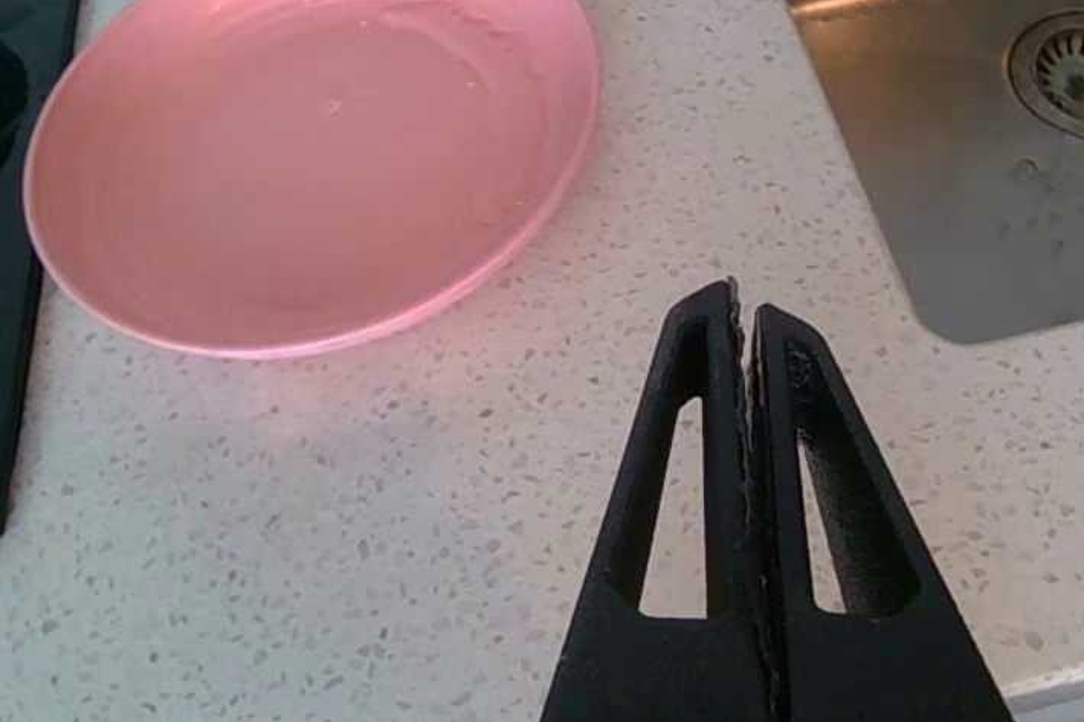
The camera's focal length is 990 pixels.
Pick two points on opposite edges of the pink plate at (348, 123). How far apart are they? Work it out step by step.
Real size ~ 19.7 cm
Edge pixels: (37, 245), (590, 30)
Apparent size = sqrt((590 - 37)**2 + (245 - 30)**2) = 593 px
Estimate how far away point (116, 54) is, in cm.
36.5
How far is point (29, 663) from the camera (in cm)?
28.1
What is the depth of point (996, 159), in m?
0.60
